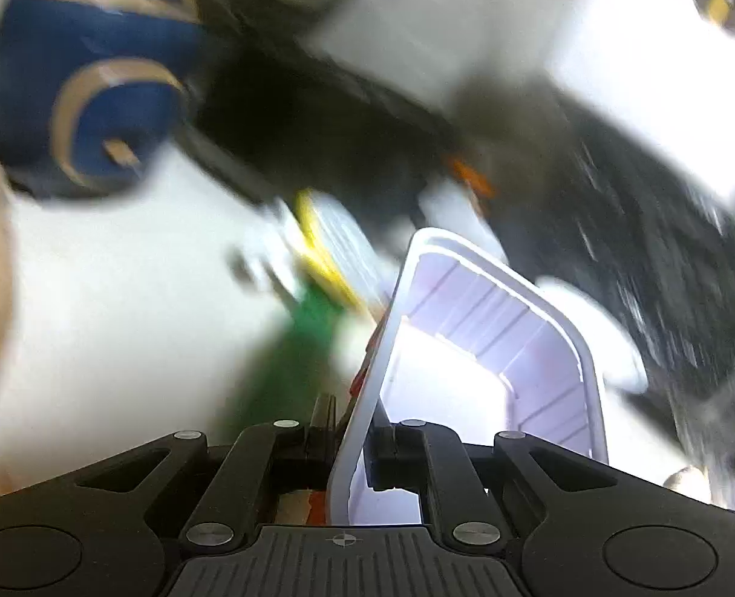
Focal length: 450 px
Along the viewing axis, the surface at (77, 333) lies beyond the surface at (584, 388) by 4.8 centimeters.
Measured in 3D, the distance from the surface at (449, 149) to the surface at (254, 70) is 23.7 centimeters.
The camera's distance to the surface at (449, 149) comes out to 50.4 centimeters.
